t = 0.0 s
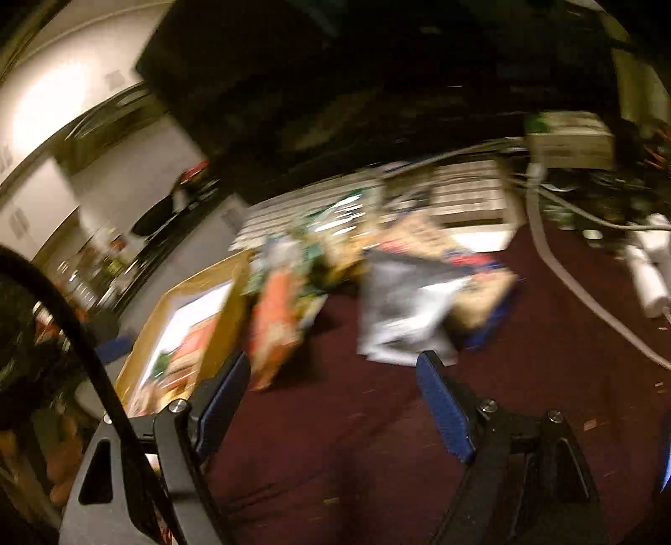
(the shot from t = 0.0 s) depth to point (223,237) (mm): 1134
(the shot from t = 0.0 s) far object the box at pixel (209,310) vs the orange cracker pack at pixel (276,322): box
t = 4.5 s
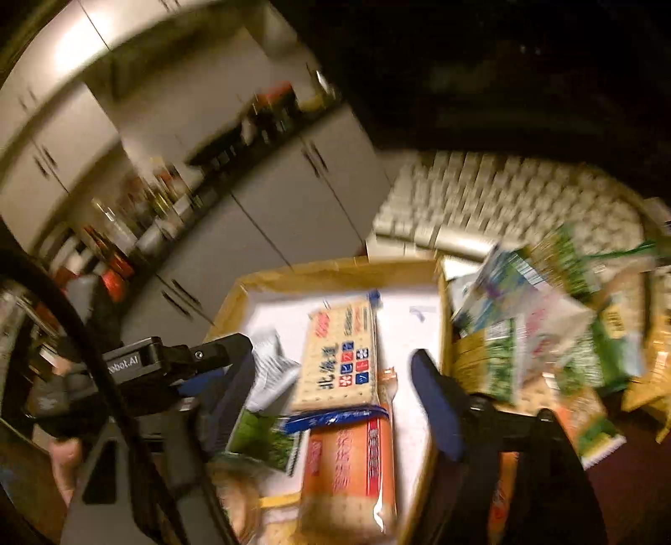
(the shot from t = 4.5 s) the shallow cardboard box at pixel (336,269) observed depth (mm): 222
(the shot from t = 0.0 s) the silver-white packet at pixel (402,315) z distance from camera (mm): 146
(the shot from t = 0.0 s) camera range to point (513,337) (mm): 133
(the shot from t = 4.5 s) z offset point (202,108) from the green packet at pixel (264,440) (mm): 802
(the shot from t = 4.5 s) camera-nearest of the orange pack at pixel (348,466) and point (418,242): orange pack at pixel (348,466)
